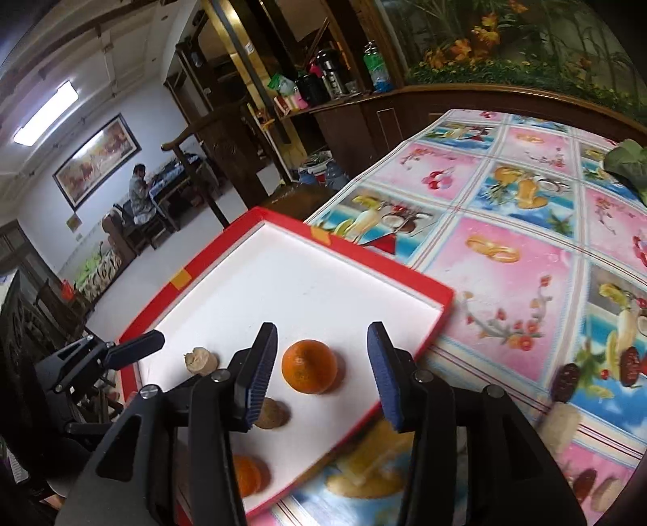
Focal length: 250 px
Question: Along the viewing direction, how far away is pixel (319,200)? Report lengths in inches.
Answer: around 37.4 inches

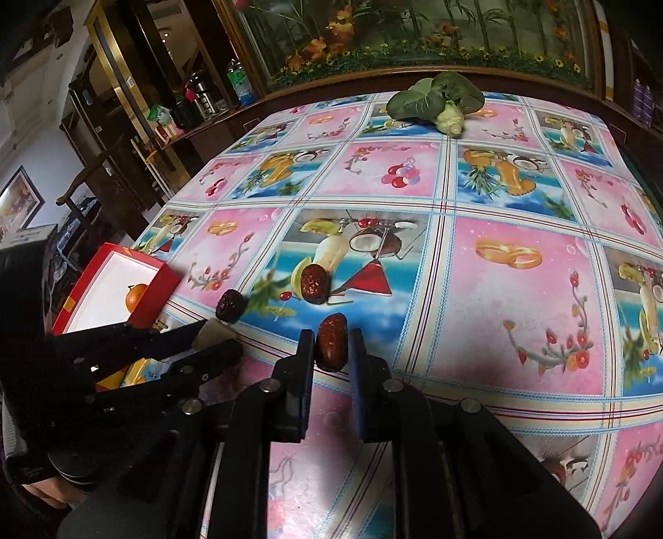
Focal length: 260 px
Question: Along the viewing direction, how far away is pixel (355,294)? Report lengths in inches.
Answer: around 6.7 inches

